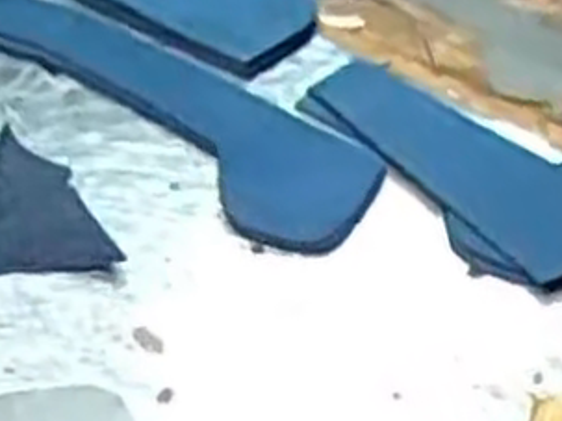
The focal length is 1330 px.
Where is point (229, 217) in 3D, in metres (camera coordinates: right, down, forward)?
(-0.021, 0.003, 0.544)

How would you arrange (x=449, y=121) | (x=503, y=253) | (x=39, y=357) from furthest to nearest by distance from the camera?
1. (x=449, y=121)
2. (x=503, y=253)
3. (x=39, y=357)

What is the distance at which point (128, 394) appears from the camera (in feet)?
1.562

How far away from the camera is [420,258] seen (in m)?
0.536

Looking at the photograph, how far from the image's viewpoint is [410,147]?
57.5cm

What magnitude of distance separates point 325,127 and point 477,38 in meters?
0.147

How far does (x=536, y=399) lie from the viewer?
0.486 m

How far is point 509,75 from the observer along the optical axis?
2.188ft

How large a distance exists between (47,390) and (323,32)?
0.249 meters

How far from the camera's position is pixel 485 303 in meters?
0.519

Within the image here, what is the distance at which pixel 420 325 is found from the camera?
51.0cm

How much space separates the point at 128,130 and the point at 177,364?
0.425 ft

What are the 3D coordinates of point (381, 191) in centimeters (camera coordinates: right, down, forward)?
(4.2, -0.8, 55.9)

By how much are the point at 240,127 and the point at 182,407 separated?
152 mm

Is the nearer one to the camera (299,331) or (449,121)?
(299,331)

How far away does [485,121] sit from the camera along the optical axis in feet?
1.950

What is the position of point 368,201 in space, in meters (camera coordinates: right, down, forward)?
(0.036, -0.004, 0.554)

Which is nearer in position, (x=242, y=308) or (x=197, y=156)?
(x=242, y=308)

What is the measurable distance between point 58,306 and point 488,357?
0.163 metres

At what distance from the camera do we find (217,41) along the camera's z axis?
24.42 inches

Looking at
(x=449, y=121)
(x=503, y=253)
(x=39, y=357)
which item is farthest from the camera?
(x=449, y=121)

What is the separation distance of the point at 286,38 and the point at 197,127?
0.073m
